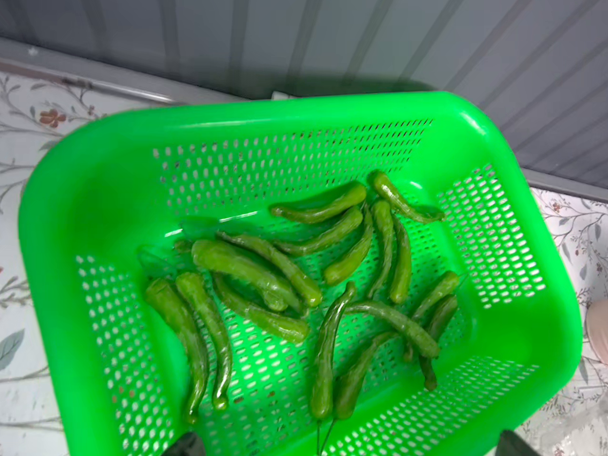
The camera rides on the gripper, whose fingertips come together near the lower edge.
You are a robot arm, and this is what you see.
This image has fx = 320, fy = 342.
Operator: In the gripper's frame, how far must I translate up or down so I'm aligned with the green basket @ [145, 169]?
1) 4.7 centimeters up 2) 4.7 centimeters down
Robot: 1
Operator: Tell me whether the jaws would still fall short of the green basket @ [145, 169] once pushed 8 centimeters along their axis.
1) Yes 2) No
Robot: 1
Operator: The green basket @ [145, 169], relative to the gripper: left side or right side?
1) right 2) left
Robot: 2
